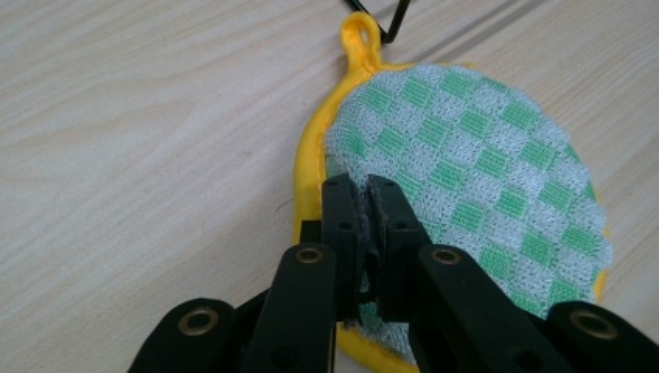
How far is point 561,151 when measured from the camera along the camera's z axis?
0.422 ft

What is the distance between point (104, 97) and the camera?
0.141m

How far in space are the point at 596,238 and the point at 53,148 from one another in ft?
0.681

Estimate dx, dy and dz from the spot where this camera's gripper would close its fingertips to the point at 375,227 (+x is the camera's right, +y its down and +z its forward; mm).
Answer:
(3, 4, -21)

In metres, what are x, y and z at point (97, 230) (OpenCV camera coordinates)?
(-0.088, 0.017, 0.126)

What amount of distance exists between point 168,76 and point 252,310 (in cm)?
11.9

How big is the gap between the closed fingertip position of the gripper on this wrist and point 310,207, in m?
0.021

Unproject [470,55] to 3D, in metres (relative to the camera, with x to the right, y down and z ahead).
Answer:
(0.068, -0.064, 0.164)

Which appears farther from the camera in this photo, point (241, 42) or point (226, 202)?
point (241, 42)

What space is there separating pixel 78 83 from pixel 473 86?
16.3 cm

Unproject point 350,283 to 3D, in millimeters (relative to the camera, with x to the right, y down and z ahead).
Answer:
(5, 24, 82)

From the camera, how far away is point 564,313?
6.0 cm

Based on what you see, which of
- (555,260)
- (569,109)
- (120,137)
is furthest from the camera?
(569,109)

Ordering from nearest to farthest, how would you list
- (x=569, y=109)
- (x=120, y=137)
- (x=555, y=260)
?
(x=555, y=260) < (x=120, y=137) < (x=569, y=109)

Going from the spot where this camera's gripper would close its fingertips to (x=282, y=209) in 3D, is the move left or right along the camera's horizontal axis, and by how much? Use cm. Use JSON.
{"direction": "left", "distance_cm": 2.9}

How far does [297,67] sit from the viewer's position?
0.153m

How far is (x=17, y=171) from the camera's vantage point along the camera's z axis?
5.09 inches

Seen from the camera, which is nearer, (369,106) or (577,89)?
(369,106)

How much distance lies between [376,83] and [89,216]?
122 millimetres

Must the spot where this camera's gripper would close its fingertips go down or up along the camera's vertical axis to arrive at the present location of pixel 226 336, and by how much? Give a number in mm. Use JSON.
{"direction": "down", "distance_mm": 18}

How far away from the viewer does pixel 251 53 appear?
15.3 cm

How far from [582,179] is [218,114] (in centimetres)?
14.6

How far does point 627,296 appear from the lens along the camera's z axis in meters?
0.139

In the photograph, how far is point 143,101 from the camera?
5.57 inches

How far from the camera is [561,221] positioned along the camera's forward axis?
12.0cm

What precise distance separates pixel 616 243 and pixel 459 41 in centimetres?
11.5
